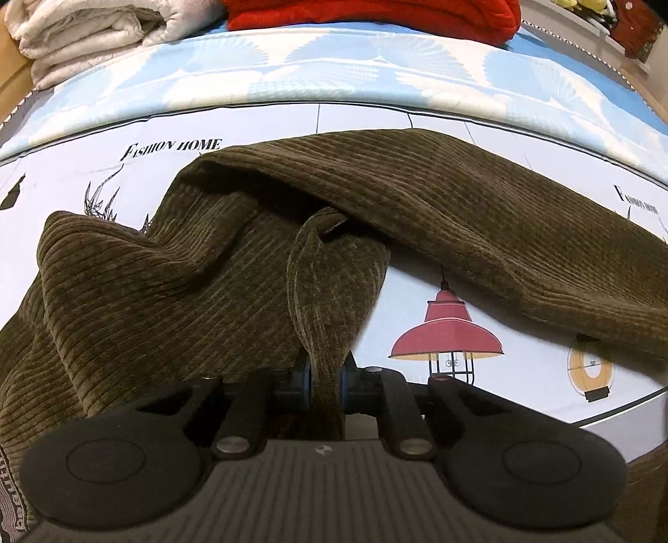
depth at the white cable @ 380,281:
White cable not found.
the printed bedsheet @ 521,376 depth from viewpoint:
17.8 centimeters.
